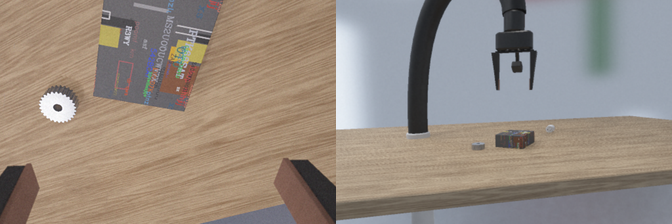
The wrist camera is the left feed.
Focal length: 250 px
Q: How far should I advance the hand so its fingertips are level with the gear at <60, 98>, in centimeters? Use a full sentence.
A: Looking down the gripper's axis, the fingertips are behind the gear at <60, 98> by 16.0 centimeters.
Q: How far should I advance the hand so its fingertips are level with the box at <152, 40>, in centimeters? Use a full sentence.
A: Looking down the gripper's axis, the fingertips are behind the box at <152, 40> by 13.4 centimeters.
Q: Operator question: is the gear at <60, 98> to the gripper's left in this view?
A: yes
